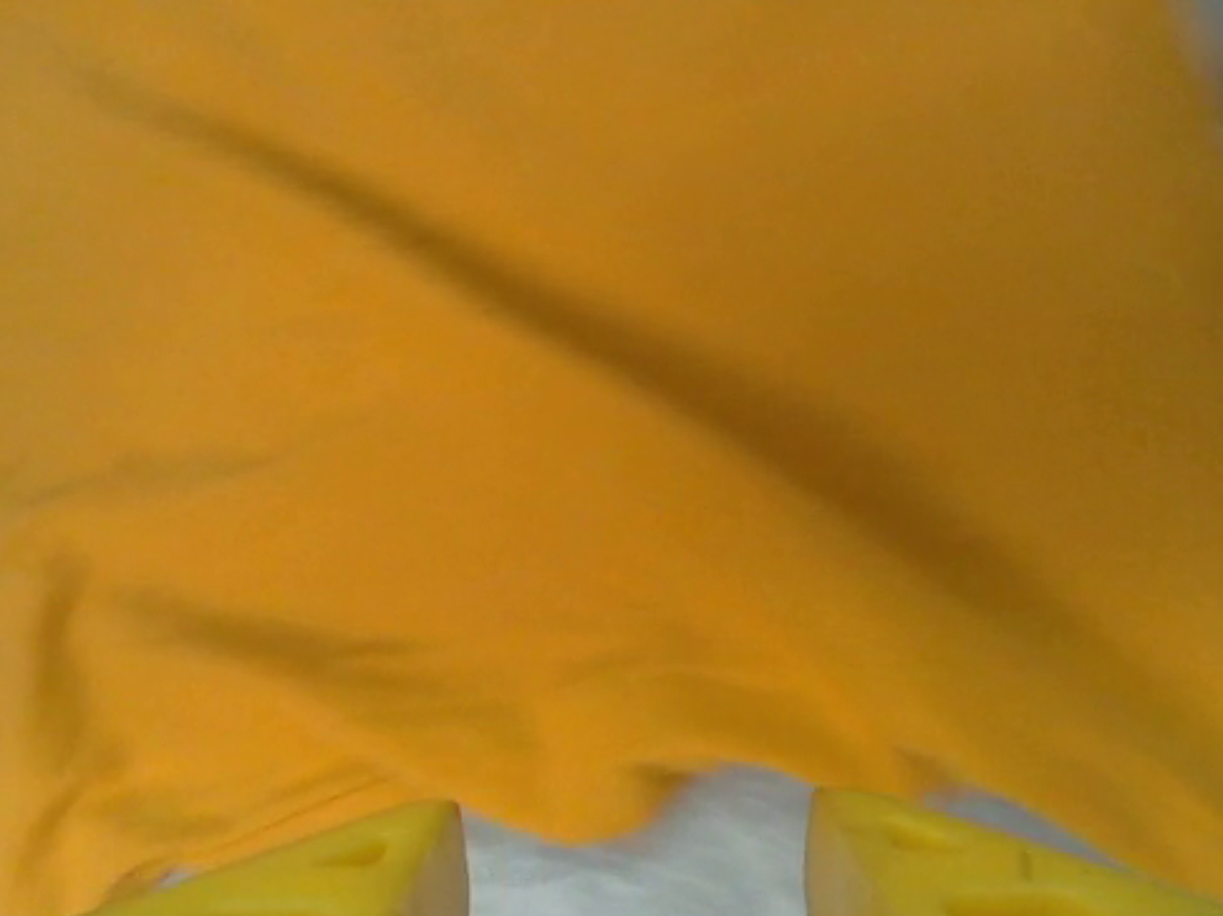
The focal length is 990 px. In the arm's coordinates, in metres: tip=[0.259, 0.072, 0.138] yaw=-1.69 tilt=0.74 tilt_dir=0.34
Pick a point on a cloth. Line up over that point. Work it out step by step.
Cloth: at (535, 344)
Going straight down, the gripper lands at: (856, 748)
Gap right in the image ≈ -0.071 m
Gap up in the image ≈ 0.096 m
Image right, in the arm's axes = (cos(yaw), sin(yaw)) = (cos(-1.69), sin(-1.69)) = (-0.119, -0.993)
Image up, in the arm's axes = (-sin(yaw), cos(yaw)) = (0.993, -0.119)
Move = gap right × image right + gap up × image up = -0.071 × (-0.119, -0.993) + 0.096 × (0.993, -0.119) = (0.104, 0.059) m
Target = tip + move = (0.259, 0.072) + (0.104, 0.059) = (0.363, 0.131) m
Distance to move = √(0.104² + 0.059²) = 0.120 m
Lined up before moving (within 0.02 m)? 0.120 ≥ 0.02, so no
